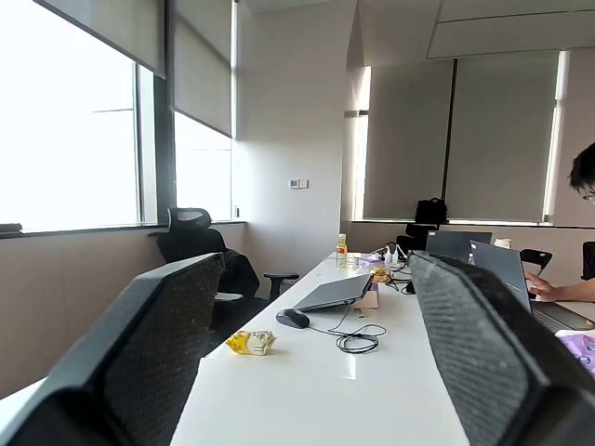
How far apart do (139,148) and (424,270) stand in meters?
2.048

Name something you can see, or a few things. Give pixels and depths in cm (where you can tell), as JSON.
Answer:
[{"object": "laptop", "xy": [329, 294]}, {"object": "mouse", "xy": [291, 318], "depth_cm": 77.6}]

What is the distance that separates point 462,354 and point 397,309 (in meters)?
0.923

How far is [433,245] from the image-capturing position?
1.596m

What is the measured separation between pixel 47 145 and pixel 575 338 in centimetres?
191.2

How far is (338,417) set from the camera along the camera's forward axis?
442 millimetres

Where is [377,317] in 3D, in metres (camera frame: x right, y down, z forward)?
(0.215, 0.232, 0.867)

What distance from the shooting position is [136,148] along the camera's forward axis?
1.700 m

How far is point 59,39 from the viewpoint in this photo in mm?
1247

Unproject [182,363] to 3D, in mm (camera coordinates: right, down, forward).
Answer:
(-32, 31, 72)

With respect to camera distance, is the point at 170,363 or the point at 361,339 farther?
the point at 361,339

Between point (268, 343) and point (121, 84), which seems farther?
point (121, 84)

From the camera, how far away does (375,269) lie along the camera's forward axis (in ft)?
4.480

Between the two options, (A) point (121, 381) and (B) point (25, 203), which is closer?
(A) point (121, 381)

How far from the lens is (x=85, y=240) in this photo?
4.026 ft

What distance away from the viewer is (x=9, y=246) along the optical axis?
3.188 feet

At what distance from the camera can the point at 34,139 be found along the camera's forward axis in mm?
1176

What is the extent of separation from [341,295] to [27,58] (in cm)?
157.5
